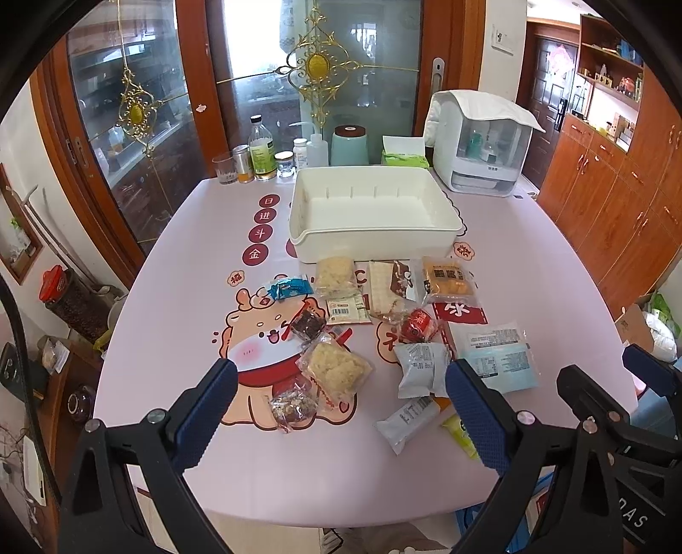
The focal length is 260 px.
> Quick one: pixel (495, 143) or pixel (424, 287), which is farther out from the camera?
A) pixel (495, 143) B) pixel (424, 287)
A) pixel (495, 143)
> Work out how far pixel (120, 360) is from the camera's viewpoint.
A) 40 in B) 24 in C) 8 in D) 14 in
D) 14 in
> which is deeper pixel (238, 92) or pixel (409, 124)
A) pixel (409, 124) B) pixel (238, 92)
A) pixel (409, 124)
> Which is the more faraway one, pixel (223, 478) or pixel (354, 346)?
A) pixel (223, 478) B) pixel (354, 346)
B) pixel (354, 346)
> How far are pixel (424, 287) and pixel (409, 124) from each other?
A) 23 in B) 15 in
A) 23 in
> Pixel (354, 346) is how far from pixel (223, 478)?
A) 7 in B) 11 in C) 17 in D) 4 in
B) 11 in
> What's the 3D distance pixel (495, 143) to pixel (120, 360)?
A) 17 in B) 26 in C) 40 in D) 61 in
C) 40 in
